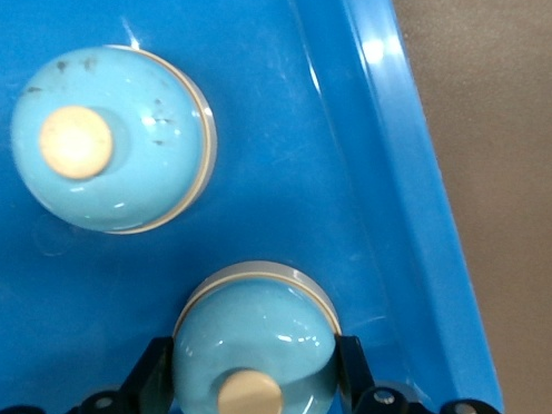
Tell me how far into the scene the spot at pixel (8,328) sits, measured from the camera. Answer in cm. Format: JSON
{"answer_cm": 17}
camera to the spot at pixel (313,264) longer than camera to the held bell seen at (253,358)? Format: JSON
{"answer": true}
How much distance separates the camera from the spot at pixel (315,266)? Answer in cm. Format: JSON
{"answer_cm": 17}
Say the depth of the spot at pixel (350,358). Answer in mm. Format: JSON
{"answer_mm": 137}
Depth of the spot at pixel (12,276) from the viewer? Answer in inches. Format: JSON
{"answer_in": 7}
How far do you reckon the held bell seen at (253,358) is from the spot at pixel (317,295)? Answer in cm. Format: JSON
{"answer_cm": 4}
